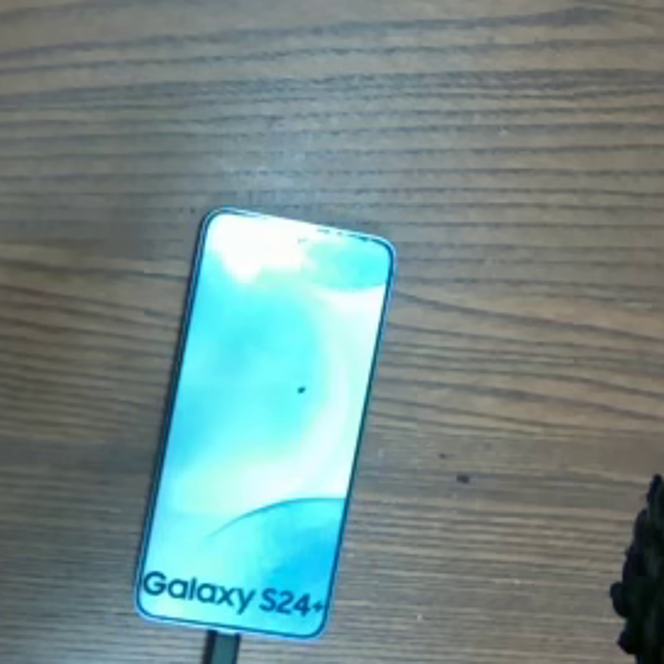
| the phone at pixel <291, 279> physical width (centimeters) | 7 |
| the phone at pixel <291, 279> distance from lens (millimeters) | 301 |
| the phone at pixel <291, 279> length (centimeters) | 16 |
